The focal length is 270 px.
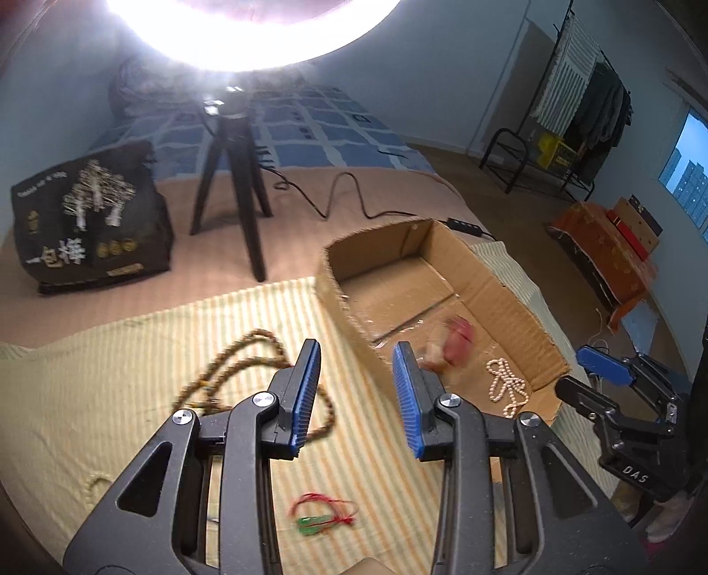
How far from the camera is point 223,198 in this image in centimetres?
36.6

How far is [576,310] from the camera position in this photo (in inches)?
36.43

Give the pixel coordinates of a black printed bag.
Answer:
(89, 226)

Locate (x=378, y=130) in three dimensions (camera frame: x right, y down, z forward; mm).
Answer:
(75, -468, 766)

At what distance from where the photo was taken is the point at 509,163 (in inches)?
76.89

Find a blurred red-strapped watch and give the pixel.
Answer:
(452, 345)

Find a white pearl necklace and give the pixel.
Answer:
(505, 385)

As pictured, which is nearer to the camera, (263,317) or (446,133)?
(263,317)

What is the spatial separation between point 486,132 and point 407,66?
2.900ft

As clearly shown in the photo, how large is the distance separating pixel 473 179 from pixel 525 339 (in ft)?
5.050

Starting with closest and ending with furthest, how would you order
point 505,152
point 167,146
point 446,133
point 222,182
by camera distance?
point 222,182, point 167,146, point 446,133, point 505,152

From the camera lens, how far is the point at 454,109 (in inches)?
60.43

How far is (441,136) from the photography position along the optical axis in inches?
67.01

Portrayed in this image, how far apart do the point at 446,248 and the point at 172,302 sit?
32.4 centimetres

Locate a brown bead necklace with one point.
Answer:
[235,368]

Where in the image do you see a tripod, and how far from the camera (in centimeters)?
(244, 190), 24.2 centimeters

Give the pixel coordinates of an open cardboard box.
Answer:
[509, 288]

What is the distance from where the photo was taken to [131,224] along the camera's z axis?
8.07 inches

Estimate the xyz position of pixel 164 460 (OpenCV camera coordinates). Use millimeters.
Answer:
(-52, 50, 48)

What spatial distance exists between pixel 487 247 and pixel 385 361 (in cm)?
32.8

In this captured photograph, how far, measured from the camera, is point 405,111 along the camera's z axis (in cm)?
148.5

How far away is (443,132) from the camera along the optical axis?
1.673 meters

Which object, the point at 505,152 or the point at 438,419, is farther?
the point at 505,152
